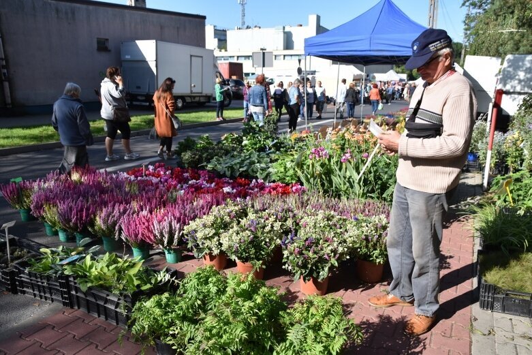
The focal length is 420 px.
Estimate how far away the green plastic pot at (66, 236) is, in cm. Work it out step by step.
Edges: (58, 235), (74, 235)
Actual size ≈ 18.2 cm
Apparent size = 74 - 58 = 16 px
Depth = focal length · actual size / apparent size = 420 · 18.2 / 16 = 477.8 cm
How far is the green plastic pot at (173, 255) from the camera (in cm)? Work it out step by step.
Edges: (164, 256), (181, 256)
Actual size ≈ 16.8 cm
Apparent size = 181 - 164 = 17 px
Depth = focal length · actual size / apparent size = 420 · 16.8 / 17 = 415.1 cm
